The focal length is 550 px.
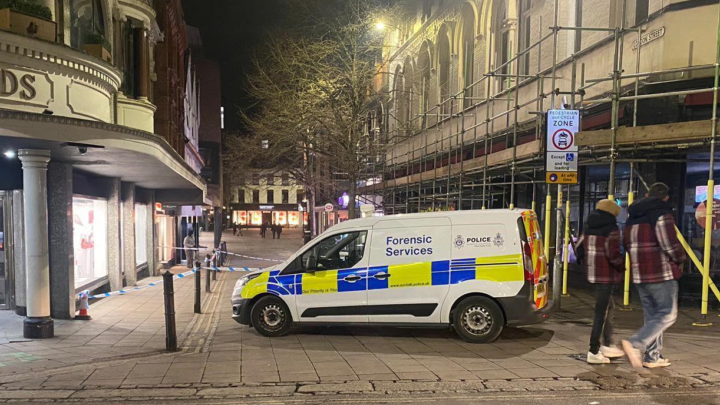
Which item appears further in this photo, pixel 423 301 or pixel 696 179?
pixel 696 179

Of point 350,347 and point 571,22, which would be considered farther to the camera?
point 571,22

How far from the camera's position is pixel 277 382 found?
6.18 metres

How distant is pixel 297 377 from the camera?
6385mm

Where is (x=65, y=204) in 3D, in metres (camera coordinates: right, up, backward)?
(-5.62, -0.04, -10.20)

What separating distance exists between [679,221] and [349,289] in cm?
718

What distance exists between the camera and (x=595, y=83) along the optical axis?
10.9 metres

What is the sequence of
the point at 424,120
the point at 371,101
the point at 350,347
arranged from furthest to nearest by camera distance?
the point at 371,101 > the point at 424,120 > the point at 350,347

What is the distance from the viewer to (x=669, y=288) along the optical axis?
628 centimetres

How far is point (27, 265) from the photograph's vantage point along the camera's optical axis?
28.7 feet

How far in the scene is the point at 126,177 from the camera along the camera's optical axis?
1446cm

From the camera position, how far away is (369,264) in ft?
27.1

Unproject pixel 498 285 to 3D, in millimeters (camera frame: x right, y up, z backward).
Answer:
(1958, -1188, -7854)

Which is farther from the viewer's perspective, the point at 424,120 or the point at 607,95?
the point at 424,120

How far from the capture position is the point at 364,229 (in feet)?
27.9

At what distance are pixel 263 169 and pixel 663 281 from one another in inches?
962

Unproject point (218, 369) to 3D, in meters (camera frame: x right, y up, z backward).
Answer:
(-1.78, -2.11, -6.76)

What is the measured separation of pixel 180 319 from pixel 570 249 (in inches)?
341

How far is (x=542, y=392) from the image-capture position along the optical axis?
5.82 meters

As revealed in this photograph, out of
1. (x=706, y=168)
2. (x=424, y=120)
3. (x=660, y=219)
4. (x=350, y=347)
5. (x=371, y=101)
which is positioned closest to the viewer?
(x=660, y=219)

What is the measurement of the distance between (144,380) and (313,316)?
112 inches

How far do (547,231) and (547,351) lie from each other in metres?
3.47

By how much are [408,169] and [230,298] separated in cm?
823
